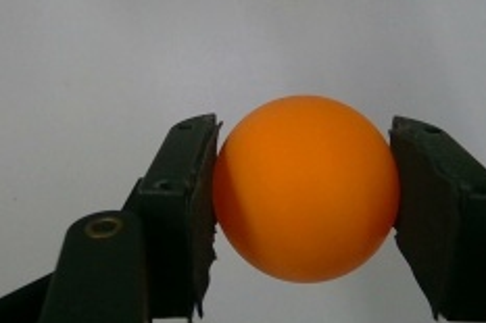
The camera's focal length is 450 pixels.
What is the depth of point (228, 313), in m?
0.248
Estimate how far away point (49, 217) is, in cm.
25.4
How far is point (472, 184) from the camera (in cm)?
7.1
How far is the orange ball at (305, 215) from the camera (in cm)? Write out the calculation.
Actual size ≈ 3.7 cm
Edges: (305, 96), (305, 282)
Size in pixels = 282 - 96 = 186 px
Distance = focal length * actual size / size in pixels = 450 * 3.7 / 186 = 9.0 cm
